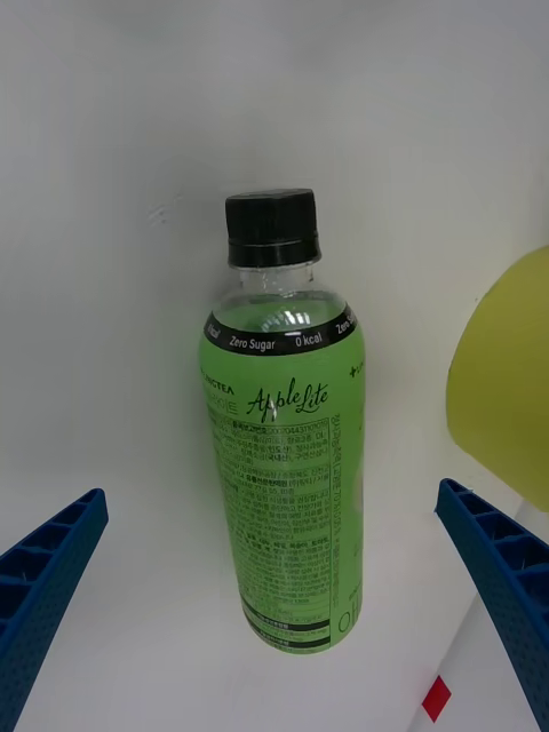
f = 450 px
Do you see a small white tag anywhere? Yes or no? no
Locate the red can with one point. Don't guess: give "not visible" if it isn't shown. not visible
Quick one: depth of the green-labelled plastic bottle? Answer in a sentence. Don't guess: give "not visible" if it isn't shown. From where the picture was taken, the green-labelled plastic bottle is about 0.157 m away.
